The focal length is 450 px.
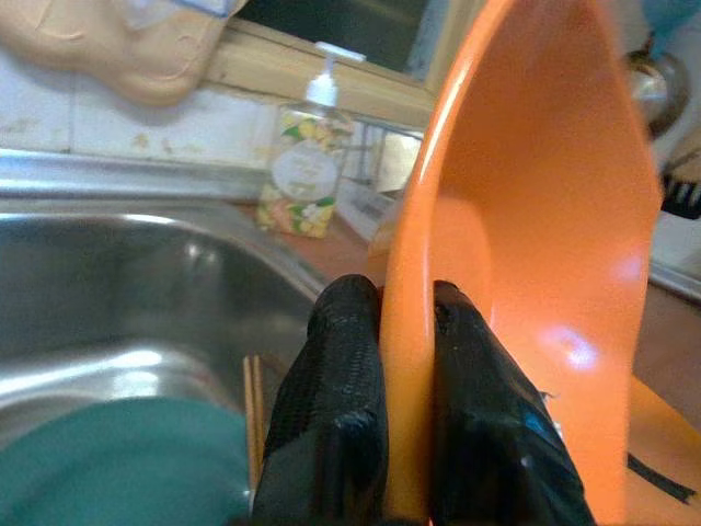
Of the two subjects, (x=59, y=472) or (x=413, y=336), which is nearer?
(x=413, y=336)

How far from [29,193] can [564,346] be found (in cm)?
40.3

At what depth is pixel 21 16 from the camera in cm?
33.2

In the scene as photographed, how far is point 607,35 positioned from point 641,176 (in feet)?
0.27

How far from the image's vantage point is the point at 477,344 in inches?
2.65

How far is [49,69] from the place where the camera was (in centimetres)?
36.8

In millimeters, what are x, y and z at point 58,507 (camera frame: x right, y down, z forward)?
(-165, 136, 247)

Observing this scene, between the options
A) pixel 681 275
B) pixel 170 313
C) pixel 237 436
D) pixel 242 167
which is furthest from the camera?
pixel 681 275

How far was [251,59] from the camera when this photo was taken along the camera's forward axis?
1.588 ft

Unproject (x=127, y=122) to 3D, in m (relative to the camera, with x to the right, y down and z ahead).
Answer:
(-0.217, -0.136, 0.422)

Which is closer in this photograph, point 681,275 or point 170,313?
point 170,313

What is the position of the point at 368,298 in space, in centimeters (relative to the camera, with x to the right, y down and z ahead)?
(0.3, 0.6, 7.8)

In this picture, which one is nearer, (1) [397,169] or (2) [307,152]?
(2) [307,152]

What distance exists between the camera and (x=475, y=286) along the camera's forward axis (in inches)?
6.79

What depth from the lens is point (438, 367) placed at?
0.07 meters

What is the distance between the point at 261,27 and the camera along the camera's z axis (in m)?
0.52

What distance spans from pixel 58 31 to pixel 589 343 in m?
0.43

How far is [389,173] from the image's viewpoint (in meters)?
0.55

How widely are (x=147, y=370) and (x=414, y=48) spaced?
24.10 inches

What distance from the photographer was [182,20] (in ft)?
1.31

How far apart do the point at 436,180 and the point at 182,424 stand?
307mm

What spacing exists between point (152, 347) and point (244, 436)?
130mm

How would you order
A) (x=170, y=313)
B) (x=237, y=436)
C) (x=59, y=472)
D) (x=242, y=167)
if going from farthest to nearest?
(x=242, y=167) > (x=170, y=313) > (x=237, y=436) > (x=59, y=472)
